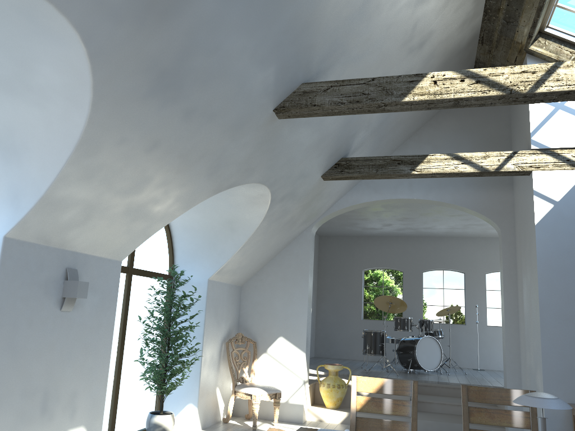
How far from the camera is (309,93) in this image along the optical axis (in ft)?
13.6

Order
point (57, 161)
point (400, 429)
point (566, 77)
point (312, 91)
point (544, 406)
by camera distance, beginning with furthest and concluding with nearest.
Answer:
point (312, 91) > point (566, 77) > point (400, 429) > point (57, 161) > point (544, 406)

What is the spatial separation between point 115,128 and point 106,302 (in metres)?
1.78

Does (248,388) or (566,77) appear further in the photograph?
(248,388)

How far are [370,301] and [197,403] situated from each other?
6.75 meters

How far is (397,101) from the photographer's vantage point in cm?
393

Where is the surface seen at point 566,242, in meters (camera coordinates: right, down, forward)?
(2.90, 0.28, 5.17)

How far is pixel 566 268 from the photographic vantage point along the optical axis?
512 cm

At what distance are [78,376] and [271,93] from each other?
273cm

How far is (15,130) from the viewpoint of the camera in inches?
123

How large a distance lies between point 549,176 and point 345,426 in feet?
13.3

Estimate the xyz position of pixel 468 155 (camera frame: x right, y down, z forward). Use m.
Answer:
(2.05, -0.68, 5.65)

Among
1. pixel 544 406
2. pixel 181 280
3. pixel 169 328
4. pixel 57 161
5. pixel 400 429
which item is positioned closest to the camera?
pixel 544 406

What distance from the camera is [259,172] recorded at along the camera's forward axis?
4.94 m

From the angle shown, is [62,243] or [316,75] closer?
[62,243]

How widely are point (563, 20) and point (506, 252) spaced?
2.82 meters

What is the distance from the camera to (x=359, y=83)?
4047 millimetres

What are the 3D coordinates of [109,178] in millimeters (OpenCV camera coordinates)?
(-1255, -259, 3505)

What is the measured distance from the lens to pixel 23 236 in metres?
3.39

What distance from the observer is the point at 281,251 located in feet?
24.0

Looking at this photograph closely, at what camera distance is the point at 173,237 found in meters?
6.38

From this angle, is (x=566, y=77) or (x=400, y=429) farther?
(x=566, y=77)

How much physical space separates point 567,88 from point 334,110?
1.72 meters
